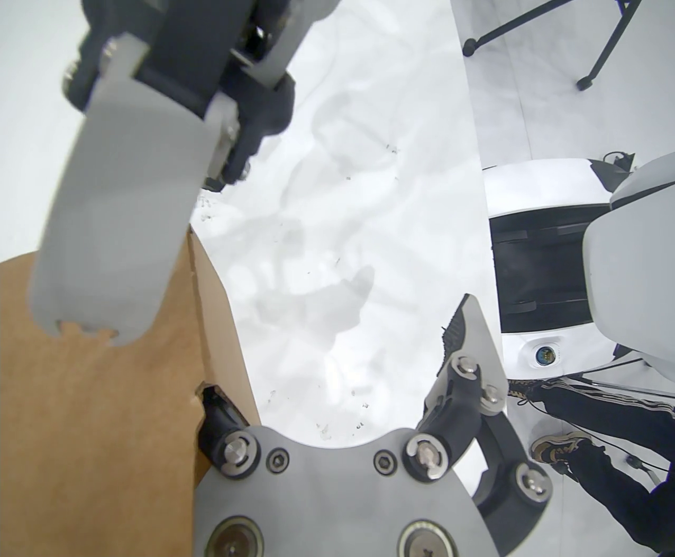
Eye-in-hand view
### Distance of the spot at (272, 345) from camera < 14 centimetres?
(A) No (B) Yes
(A) No

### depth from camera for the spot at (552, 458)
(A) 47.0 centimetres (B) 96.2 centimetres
(B) 96.2 centimetres

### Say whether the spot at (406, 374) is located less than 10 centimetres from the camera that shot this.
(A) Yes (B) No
(B) No

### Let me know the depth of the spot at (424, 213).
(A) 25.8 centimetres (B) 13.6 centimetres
(A) 25.8 centimetres

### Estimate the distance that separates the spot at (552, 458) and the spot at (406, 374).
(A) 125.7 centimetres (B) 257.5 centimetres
(A) 125.7 centimetres

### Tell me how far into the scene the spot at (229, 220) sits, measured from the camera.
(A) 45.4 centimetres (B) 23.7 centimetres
(B) 23.7 centimetres

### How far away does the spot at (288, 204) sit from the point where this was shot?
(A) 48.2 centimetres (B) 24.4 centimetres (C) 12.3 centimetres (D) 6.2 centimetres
(B) 24.4 centimetres

